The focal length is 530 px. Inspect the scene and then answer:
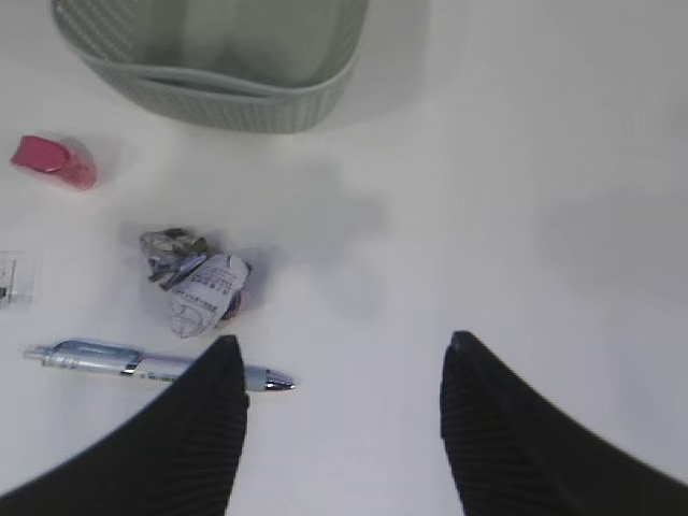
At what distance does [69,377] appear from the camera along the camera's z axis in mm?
300

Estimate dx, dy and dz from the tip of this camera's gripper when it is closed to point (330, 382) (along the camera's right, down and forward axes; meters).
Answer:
(-0.008, 0.060, 0.191)

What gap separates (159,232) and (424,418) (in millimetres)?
189

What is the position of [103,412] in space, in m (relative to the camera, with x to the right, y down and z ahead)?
(-0.136, 0.097, 0.298)

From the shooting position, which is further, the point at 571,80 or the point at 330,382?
the point at 571,80

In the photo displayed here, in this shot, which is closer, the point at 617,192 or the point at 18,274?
the point at 18,274

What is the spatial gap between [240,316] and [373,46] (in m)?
0.20

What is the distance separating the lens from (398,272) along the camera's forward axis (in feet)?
1.08

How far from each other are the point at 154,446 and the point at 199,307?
0.22 metres

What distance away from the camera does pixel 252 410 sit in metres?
0.30

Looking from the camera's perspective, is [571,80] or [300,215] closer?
[300,215]

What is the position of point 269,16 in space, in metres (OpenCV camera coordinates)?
(-0.051, -0.147, 0.353)

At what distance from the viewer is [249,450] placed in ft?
0.99

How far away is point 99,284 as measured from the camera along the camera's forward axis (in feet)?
1.02

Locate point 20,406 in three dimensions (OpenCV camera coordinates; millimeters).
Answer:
(-180, 94, 294)

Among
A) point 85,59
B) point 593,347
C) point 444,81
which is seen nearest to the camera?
point 85,59

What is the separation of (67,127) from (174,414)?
30.0 cm

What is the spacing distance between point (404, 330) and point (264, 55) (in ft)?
0.65

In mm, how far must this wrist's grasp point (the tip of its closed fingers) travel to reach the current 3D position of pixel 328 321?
200

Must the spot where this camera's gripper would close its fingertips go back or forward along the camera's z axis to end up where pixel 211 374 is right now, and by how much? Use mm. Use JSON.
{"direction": "back", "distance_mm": 25}

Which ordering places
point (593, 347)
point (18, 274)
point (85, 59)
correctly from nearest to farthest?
point (85, 59) < point (18, 274) < point (593, 347)

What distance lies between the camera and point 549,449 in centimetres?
7.4

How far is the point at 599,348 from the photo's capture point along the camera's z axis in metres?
0.33

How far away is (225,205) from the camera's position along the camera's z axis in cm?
32.7

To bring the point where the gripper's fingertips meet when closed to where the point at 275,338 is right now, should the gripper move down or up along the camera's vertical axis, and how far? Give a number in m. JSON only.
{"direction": "down", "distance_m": 0.034}

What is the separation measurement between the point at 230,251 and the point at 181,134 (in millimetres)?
81

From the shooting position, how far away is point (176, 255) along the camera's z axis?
0.30 meters
